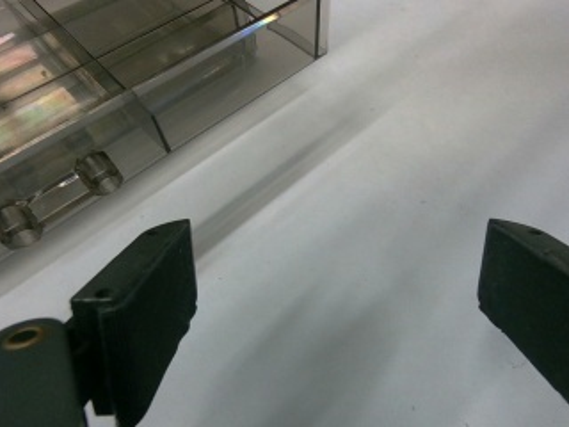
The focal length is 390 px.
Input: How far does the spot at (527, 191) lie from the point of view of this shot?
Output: Approx. 16.0 cm
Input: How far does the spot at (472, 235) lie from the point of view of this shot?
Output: Approx. 15.1 cm
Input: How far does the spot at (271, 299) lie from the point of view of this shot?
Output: Approx. 14.3 cm
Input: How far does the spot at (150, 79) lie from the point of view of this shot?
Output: Approx. 11.7 cm
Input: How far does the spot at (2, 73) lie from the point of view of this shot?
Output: Approx. 21.7 cm
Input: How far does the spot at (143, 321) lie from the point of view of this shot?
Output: Approx. 6.9 cm
